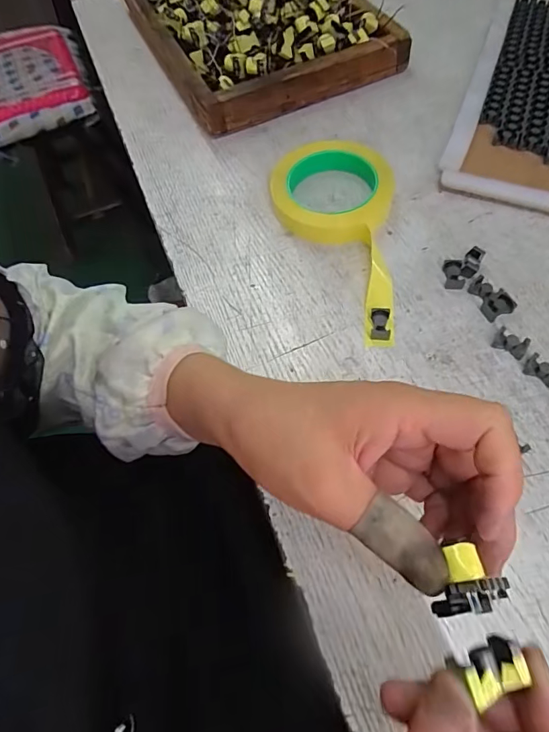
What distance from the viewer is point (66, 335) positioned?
28.1cm

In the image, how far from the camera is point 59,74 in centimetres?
95.1

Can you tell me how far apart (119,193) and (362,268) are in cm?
113.0

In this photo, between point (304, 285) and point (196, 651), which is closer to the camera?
point (196, 651)

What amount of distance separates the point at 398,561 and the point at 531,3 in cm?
66.7

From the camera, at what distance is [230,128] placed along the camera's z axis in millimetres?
432

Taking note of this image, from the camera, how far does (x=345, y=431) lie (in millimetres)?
181

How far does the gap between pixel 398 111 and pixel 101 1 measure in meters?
0.499

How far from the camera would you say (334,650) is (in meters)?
0.252

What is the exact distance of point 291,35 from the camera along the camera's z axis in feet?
1.315

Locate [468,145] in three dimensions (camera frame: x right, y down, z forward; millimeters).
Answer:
(190, -217, 372)

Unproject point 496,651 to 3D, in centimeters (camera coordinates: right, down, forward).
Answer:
(7.7, 9.4, 15.5)

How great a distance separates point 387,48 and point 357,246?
0.815 ft

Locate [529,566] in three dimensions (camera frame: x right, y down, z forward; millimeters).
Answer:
(146, 109, 248)

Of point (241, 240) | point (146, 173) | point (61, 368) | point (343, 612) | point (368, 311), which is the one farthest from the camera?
point (146, 173)

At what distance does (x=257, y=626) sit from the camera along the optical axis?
0.284 metres

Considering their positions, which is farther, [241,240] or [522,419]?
[241,240]

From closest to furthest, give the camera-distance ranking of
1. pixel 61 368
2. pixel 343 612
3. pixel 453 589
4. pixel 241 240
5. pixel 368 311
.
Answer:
pixel 453 589
pixel 343 612
pixel 61 368
pixel 368 311
pixel 241 240

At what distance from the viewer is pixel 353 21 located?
0.429m

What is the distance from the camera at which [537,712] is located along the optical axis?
144 millimetres

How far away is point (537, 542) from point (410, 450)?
0.412ft

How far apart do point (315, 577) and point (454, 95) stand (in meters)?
0.463

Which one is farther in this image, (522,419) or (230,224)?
(230,224)
